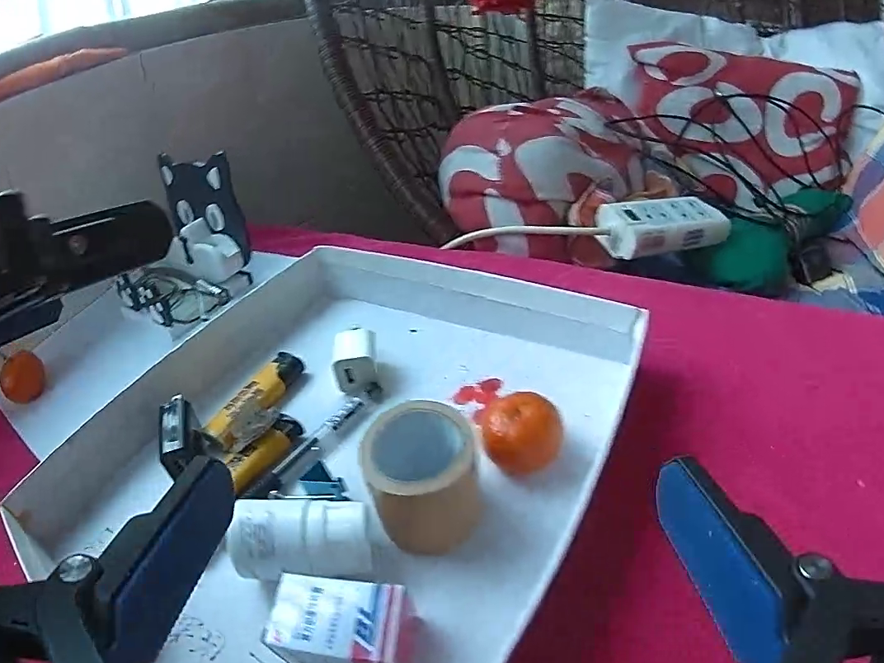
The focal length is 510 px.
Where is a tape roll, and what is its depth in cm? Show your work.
Pixel: (419, 450)
Edge pixels: (366, 483), (476, 472)
Size in pixels = sqrt((476 - 366)^2 + (483 - 472)^2) = 111 px
Actual size: about 4.4 cm
Depth = focal length * actual size / size in pixels = 510 * 4.4 / 111 = 20.2 cm
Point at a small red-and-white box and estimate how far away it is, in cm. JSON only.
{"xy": [327, 625], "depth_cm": 15.1}
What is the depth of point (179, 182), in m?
0.42
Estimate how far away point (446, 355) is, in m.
0.33
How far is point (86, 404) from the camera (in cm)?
31.2
